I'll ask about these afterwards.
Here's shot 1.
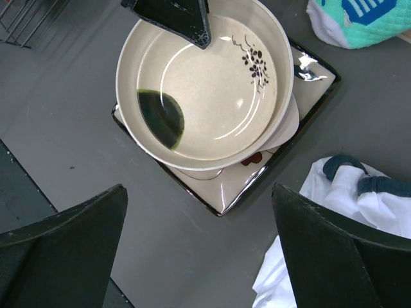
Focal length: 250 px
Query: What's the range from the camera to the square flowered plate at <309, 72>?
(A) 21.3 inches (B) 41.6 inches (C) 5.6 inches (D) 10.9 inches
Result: (D)
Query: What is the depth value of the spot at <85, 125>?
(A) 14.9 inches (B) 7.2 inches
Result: (A)
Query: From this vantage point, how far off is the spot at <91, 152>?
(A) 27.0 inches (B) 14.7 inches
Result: (B)
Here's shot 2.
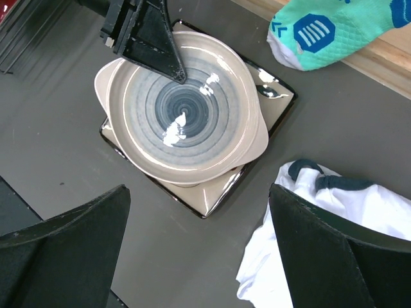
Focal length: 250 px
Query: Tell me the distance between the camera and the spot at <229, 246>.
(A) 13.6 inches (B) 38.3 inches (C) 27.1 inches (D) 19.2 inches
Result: (A)
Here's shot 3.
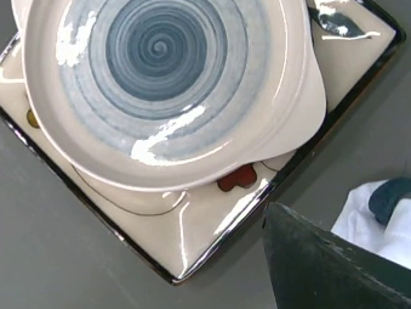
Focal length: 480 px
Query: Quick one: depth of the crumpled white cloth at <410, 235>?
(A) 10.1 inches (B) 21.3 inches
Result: (A)
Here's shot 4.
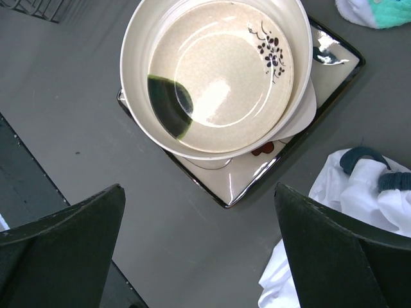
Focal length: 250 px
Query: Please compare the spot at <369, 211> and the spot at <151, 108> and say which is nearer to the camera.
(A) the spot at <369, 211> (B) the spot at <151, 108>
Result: (A)
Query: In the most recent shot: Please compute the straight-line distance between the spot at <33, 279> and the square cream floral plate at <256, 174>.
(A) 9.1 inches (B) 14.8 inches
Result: (A)
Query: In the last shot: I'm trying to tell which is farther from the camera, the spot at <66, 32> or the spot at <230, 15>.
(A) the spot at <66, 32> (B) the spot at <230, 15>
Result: (A)
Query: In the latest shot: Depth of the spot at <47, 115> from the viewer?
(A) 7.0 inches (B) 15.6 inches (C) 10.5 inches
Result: (B)
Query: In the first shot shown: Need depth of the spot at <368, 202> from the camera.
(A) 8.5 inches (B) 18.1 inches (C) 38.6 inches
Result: (A)
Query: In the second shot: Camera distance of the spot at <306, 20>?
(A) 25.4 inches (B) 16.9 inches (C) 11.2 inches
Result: (C)
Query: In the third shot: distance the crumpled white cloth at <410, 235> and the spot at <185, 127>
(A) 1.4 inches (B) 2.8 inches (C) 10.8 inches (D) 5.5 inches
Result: (D)
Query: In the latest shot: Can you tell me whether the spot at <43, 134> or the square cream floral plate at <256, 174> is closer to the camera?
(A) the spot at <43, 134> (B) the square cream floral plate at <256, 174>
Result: (B)
